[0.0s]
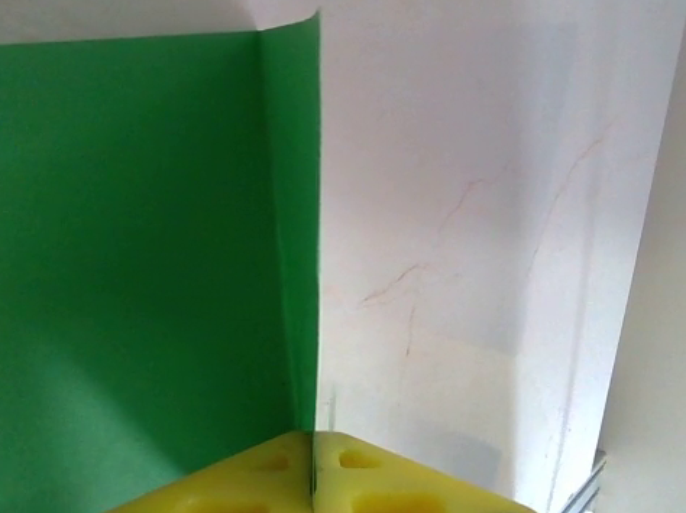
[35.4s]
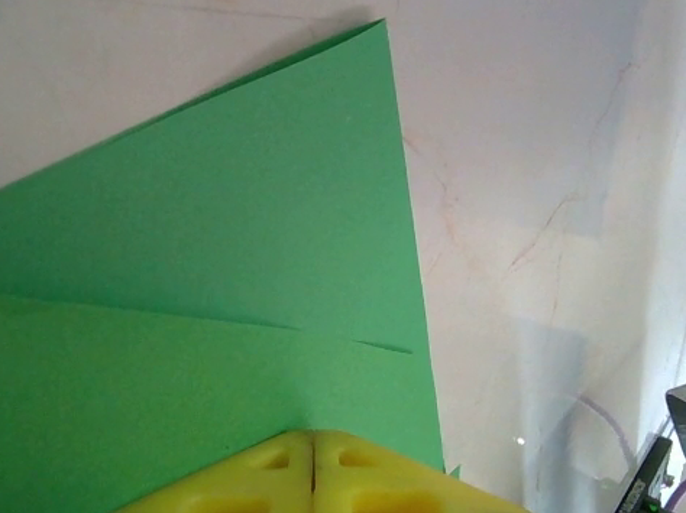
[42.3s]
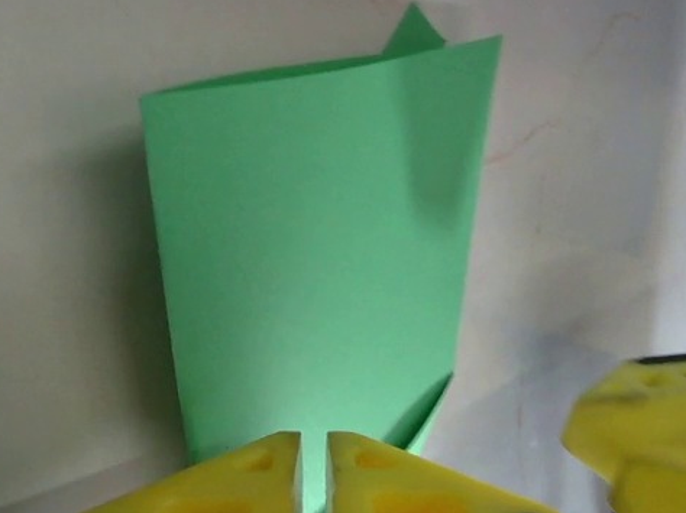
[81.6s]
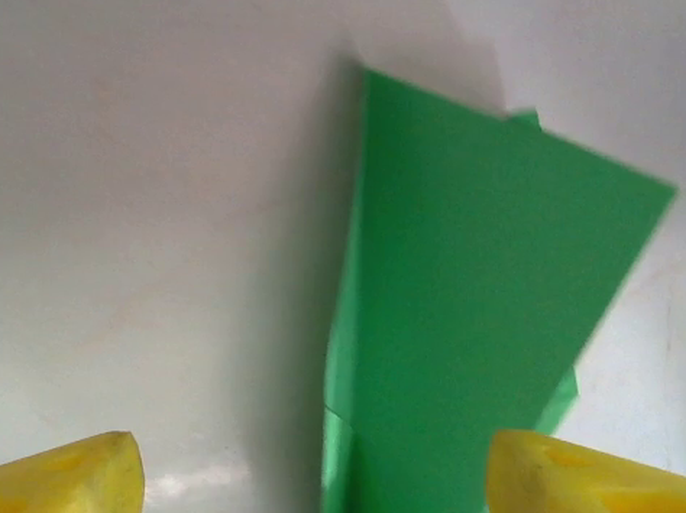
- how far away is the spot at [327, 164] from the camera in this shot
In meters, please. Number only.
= 0.162
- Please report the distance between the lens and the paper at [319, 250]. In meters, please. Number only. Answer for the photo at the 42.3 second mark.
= 0.114
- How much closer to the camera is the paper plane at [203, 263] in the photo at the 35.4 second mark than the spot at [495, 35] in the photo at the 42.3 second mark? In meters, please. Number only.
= 0.079
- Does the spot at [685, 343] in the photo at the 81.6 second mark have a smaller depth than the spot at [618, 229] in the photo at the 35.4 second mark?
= No
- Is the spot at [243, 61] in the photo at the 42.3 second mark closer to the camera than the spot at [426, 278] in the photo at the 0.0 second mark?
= Yes
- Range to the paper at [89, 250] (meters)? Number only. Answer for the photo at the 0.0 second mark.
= 0.111
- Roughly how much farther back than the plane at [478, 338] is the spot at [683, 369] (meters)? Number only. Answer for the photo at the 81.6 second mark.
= 0.123
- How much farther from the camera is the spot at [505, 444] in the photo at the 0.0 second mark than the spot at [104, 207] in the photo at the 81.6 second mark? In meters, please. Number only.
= 0.231
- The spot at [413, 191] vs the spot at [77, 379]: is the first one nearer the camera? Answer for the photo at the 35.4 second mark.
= No
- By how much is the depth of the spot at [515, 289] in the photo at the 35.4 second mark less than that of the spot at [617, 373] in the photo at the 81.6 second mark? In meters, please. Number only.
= 0.087
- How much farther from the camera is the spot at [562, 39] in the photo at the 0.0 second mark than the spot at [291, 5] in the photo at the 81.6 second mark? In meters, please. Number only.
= 0.155
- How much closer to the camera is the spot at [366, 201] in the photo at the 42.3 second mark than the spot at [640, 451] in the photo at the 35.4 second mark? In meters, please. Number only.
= 0.279
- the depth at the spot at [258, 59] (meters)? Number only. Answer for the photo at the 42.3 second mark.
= 0.100
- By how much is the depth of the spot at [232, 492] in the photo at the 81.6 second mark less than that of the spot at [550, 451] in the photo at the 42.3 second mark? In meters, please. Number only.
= 0.100
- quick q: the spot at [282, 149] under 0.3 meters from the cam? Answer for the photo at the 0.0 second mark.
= Yes
